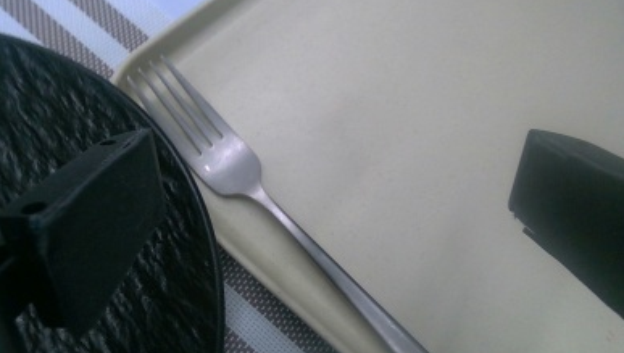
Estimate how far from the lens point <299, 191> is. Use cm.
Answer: About 15.1 centimetres
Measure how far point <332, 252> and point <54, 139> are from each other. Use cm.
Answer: About 11.3 centimetres
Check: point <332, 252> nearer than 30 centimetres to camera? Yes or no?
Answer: Yes
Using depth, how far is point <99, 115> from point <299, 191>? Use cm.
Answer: About 8.1 centimetres
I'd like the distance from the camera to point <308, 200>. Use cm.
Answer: About 15.1 centimetres
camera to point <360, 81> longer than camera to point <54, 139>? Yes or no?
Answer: Yes
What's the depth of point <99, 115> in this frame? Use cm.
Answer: About 12.7 centimetres
